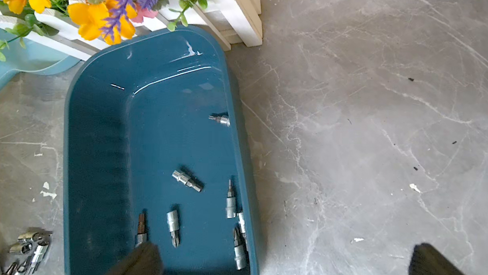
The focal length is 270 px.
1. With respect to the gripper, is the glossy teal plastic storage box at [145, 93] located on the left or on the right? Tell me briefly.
Going by the photo, left.
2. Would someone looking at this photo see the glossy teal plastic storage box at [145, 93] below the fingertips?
No.
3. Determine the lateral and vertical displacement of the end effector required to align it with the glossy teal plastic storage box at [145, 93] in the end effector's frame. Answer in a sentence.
Shift 16.1 centimeters left and 4.4 centimeters down.
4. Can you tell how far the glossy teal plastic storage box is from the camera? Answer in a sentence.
I'd estimate 31.6 centimeters.
